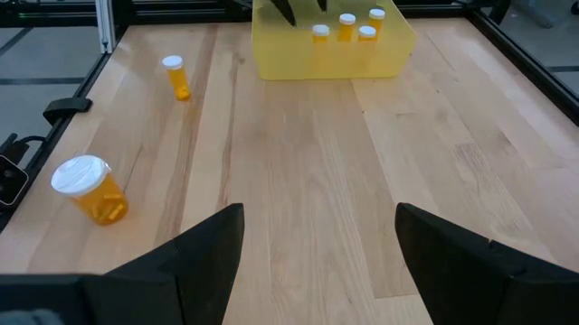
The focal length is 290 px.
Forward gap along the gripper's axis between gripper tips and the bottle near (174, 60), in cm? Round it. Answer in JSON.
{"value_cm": 33}
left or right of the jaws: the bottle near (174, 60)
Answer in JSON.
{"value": "left"}
